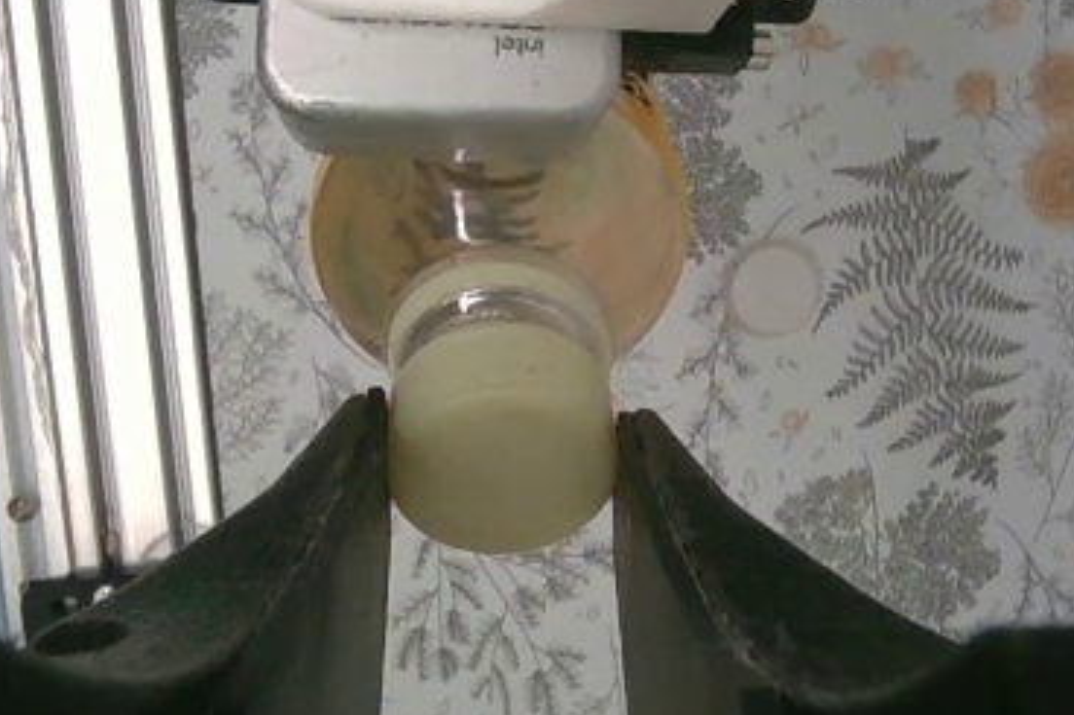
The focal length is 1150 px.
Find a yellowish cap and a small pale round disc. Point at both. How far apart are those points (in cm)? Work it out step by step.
Yellowish cap: at (494, 433), depth: about 13.5 cm
Small pale round disc: at (774, 284), depth: about 48.9 cm
Gap in the image plane: about 11.2 cm
Depth gap = 48.9 - 13.5 = 35.4 cm
Total distance = sqrt(gap in the image plane^2 + depth gap^2) = sqrt(11.2^2 + 35.4^2) = 37.1 cm
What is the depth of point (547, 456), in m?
0.137
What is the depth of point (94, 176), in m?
0.457
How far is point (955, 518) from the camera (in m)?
0.508
